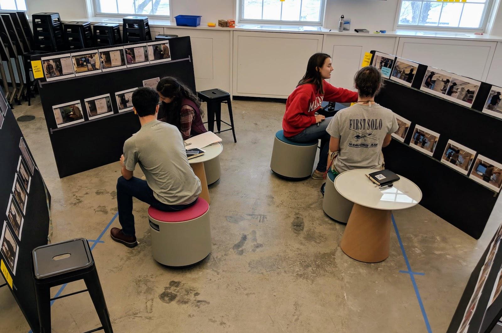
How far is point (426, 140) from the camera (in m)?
3.607
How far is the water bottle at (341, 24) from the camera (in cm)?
609.8
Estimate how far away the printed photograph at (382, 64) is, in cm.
393.9
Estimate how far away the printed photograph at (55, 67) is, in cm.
381.8
